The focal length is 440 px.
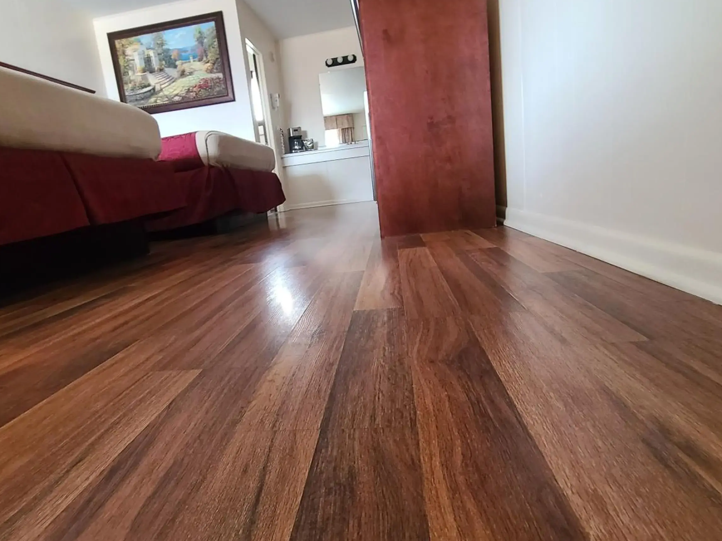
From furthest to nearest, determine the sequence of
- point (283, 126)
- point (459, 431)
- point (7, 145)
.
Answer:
1. point (283, 126)
2. point (7, 145)
3. point (459, 431)

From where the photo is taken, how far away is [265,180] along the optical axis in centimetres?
360

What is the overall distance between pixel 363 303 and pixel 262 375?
339 millimetres

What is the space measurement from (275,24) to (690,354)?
5661 millimetres

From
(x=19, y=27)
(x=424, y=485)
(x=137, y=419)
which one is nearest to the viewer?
(x=424, y=485)

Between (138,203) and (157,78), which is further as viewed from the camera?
(157,78)

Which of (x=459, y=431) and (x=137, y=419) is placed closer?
(x=459, y=431)

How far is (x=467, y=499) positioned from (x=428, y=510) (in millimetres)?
30

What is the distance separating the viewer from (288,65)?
5630mm

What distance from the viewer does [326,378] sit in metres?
0.54

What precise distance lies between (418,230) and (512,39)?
2.58ft

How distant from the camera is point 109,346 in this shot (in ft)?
2.45

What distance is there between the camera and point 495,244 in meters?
1.43

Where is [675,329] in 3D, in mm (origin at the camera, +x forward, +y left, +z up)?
(612, -414, -78)

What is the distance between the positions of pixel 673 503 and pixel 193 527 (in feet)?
1.07

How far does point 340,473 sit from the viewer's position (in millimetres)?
355

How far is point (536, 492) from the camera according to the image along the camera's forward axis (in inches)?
12.7

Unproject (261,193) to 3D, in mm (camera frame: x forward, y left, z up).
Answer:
(3427, 805, 614)

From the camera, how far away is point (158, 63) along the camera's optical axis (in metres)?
4.38

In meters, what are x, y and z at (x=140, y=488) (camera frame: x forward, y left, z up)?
(0.36, 0.18, -0.18)

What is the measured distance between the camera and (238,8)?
4.23 m

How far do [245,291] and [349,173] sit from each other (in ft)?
14.6

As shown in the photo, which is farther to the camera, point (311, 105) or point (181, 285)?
point (311, 105)
